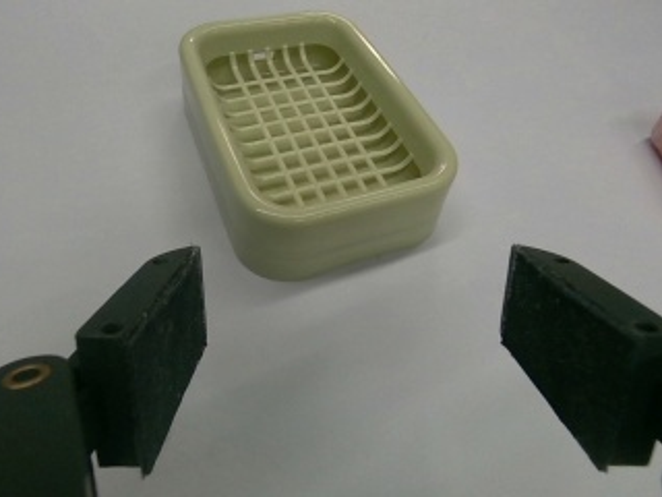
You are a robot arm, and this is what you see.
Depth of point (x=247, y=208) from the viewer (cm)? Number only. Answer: 14.6
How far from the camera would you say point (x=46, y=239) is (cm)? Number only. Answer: 16.3
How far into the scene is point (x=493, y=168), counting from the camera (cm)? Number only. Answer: 21.5
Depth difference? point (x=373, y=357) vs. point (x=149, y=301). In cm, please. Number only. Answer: 7.9
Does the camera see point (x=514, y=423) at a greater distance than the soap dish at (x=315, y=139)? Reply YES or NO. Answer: NO
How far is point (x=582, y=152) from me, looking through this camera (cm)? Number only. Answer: 23.0
